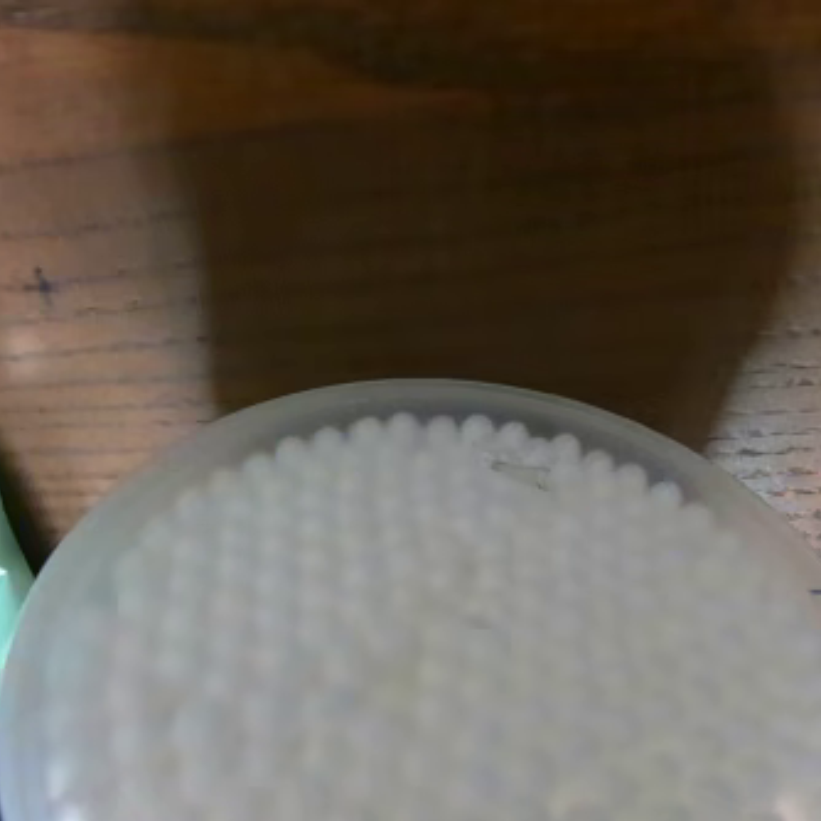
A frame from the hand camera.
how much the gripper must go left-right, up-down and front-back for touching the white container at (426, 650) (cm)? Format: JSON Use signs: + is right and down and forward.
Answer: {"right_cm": -0.7, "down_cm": -2.3, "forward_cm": -1.3}
